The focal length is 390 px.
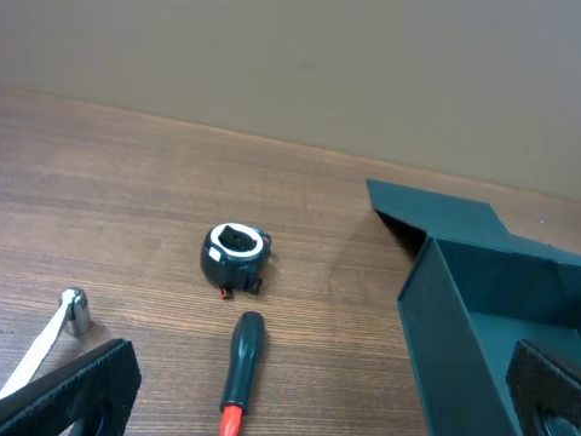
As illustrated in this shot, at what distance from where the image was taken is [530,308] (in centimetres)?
36.3

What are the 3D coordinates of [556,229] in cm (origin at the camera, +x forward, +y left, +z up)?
(56.0, -40.3, -1.8)

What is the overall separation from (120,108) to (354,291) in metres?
0.446

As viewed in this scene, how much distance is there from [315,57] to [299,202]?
0.221 meters

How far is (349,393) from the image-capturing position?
0.919 feet

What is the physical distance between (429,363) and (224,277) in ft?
0.575

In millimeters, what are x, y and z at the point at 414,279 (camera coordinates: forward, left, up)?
(344, -112, -55)

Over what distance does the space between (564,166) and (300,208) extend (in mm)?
499

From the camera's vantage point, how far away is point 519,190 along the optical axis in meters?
0.653

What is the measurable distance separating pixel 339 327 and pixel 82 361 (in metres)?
0.268

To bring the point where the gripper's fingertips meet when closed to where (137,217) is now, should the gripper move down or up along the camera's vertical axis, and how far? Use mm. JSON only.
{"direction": "up", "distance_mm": 35}

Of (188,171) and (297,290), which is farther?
(188,171)

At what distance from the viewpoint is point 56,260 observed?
0.334 metres

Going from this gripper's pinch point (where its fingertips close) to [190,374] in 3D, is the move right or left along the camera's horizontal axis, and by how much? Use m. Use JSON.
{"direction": "left", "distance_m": 0.075}

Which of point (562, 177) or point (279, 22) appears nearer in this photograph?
point (279, 22)

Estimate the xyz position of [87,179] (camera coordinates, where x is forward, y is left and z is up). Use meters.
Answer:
(0.435, 0.213, 0.040)

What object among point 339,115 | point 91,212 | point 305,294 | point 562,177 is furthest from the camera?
point 562,177

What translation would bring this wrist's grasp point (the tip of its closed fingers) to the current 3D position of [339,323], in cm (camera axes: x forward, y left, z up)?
(23.8, -3.4, -5.6)

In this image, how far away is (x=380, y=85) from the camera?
571 millimetres

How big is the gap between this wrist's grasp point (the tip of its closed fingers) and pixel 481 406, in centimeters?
18.0

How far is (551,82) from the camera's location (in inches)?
22.04

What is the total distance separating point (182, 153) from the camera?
20.64 inches

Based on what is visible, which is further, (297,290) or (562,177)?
(562,177)

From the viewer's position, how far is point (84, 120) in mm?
546

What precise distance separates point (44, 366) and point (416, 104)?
0.546 meters

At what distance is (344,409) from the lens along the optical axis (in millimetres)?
269

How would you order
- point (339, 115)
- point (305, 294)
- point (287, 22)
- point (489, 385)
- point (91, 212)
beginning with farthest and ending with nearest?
1. point (339, 115)
2. point (287, 22)
3. point (91, 212)
4. point (305, 294)
5. point (489, 385)
